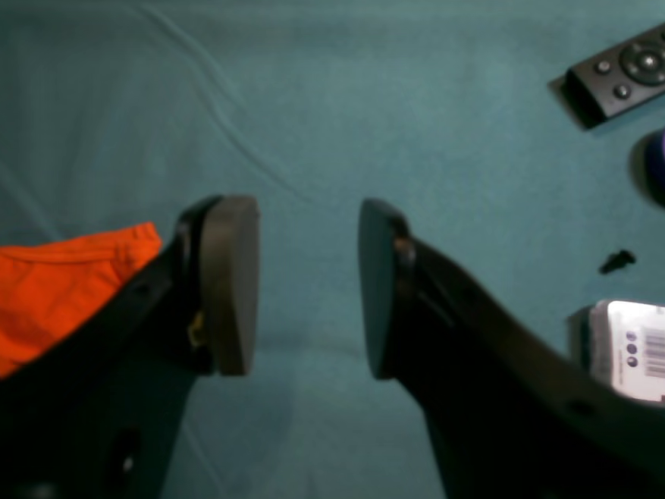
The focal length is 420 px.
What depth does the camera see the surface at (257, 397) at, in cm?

Estimated at 22.5 cm.

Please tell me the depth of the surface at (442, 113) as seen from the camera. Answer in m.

I'd say 0.267 m.

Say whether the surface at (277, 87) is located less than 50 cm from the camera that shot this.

Yes

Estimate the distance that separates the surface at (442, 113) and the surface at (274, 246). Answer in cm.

Close to 13.5 cm.

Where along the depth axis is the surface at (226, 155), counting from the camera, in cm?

I'd estimate 26.1 cm.

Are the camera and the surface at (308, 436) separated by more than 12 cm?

Yes

